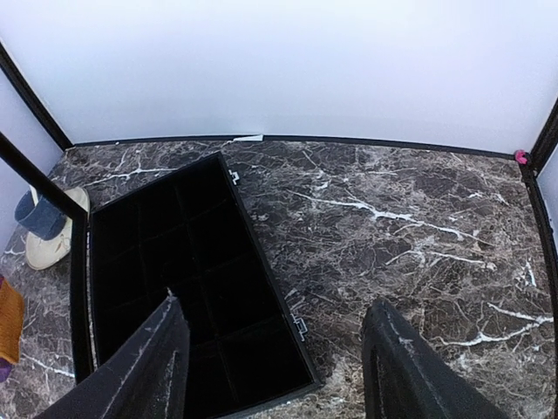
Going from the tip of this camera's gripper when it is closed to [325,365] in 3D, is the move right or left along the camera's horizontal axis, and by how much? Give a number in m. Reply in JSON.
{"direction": "right", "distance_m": 0.064}

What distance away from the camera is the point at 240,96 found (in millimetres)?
519

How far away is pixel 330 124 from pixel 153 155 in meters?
0.371

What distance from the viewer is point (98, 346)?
11.66 inches

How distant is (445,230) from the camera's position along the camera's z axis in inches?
15.00

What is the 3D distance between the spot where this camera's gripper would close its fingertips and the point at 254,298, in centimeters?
25.3

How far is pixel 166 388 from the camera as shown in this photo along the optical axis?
0.066 m

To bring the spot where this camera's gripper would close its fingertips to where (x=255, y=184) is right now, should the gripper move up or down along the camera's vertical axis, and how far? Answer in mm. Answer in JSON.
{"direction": "up", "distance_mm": 73}

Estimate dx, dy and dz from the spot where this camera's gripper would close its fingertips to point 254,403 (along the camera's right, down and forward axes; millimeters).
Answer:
(-17, 154, 163)

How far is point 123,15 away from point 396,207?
0.557m

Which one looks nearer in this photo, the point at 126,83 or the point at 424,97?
the point at 424,97

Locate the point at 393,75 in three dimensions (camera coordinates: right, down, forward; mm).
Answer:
(193, -211, 410)

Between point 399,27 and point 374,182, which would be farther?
point 374,182

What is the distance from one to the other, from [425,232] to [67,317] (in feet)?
1.929

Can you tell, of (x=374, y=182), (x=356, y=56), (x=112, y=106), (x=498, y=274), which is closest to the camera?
(x=498, y=274)

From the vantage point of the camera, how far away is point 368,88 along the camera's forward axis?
44.3 centimetres

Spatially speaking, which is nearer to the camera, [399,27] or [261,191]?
[399,27]

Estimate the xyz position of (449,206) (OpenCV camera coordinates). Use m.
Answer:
(0.274, -0.006, 0.401)

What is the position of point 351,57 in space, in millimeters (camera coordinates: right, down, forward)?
(124, -234, 405)

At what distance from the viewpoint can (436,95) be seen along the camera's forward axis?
0.414 m

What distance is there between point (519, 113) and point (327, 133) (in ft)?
1.210

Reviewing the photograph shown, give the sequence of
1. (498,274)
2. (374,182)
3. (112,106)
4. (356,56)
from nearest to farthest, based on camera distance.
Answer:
(498,274) → (356,56) → (374,182) → (112,106)

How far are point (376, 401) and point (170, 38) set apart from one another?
0.544m

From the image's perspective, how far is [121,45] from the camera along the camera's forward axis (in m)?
0.457

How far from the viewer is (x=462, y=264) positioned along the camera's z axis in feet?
1.141

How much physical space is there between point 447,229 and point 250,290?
0.292m

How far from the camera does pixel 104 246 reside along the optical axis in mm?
397
